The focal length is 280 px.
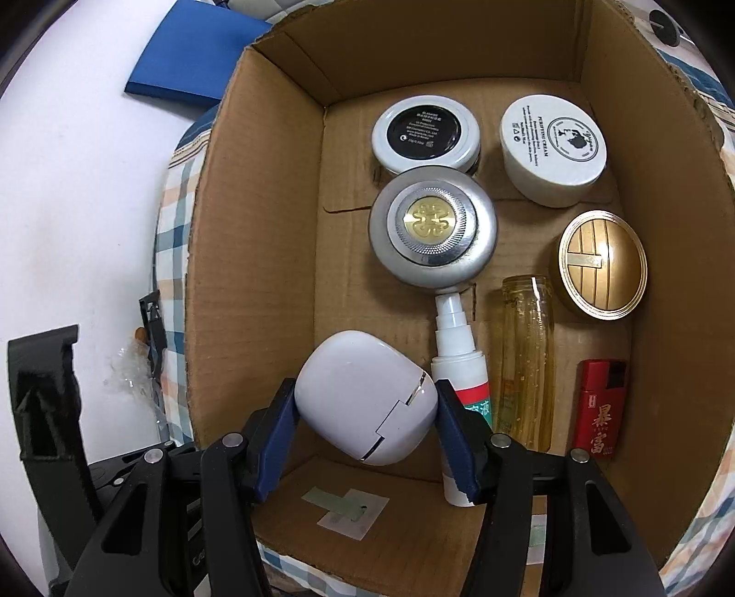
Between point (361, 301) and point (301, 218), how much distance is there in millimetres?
79

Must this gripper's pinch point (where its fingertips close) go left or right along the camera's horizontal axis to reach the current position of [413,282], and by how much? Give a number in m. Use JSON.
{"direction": "right", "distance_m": 0.024}

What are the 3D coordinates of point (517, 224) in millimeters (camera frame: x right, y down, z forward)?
(103, -59, 163)

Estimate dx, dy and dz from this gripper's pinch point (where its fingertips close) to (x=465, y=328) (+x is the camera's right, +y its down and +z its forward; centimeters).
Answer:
(5.7, -2.8, 2.6)

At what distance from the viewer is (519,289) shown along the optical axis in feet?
0.466

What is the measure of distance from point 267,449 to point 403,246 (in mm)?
112

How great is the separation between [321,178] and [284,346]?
0.144m

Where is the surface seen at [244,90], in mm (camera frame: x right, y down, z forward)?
(-82, -153, 138)

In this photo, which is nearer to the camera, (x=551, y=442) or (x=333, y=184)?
(x=551, y=442)

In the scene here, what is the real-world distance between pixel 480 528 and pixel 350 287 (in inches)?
7.52

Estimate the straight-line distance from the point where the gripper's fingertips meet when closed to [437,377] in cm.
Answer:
5.0

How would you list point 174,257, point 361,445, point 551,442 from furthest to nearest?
1. point 174,257
2. point 551,442
3. point 361,445

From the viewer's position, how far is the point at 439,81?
178 mm

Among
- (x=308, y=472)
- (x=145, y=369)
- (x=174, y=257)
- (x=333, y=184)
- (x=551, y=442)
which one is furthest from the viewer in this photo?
(x=145, y=369)

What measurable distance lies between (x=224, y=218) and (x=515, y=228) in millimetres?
183

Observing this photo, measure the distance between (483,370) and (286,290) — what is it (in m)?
0.139

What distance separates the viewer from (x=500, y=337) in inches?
6.57

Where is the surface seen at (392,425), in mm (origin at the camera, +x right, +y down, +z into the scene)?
(10, 41, 97)

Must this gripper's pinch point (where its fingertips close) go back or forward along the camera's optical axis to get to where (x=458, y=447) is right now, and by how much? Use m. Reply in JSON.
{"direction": "back", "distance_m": 0.052}

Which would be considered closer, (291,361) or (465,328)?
(465,328)

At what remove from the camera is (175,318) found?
1.101 ft

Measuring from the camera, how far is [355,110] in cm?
21.0

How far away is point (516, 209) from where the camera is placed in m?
0.163

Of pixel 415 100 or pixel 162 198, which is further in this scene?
pixel 162 198

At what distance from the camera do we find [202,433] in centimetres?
12.9

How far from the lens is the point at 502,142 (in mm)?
131

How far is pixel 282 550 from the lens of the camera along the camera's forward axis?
0.363 feet
